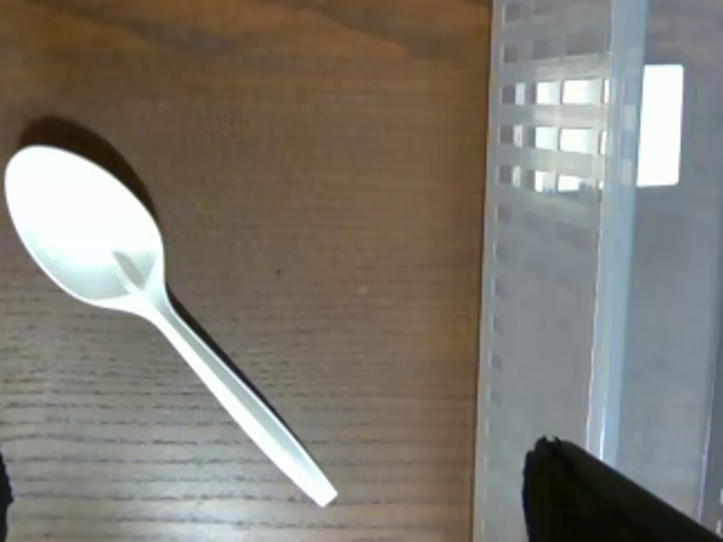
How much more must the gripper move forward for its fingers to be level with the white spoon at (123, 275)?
13.8 cm or so.
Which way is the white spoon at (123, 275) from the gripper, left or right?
Left, that's it.
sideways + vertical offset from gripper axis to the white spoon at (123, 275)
Shift 4.4 cm left and 5.0 cm down.
